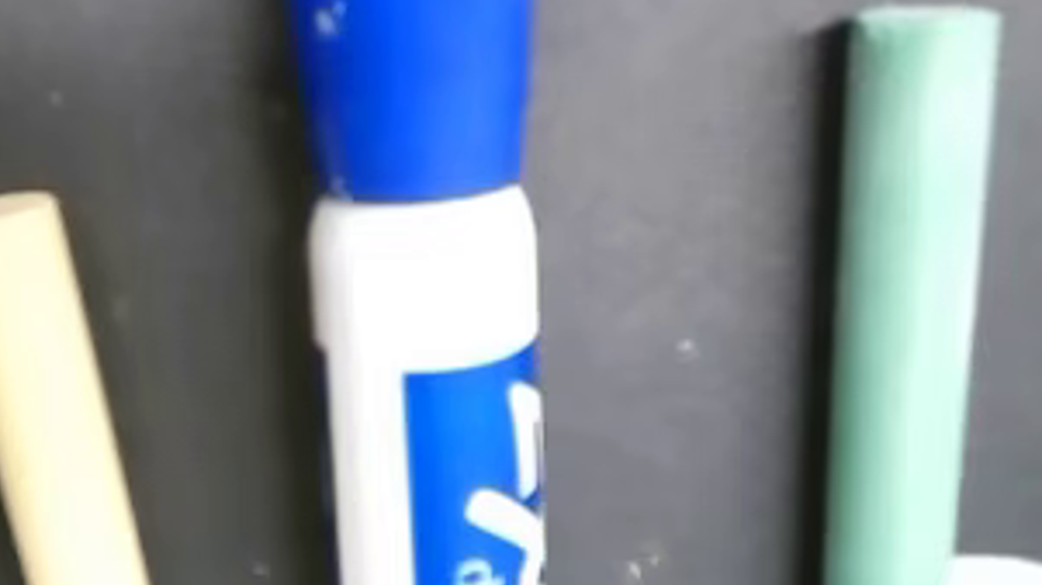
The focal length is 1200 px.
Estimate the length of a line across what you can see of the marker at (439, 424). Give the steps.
Actual size: about 1.5 cm
Edge pixels: (331, 426), (539, 423)
Apparent size = sqrt((539 - 331)^2 + (426 - 423)^2) = 208 px
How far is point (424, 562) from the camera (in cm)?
8.9
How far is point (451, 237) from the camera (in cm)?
8.2
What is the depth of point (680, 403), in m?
0.104
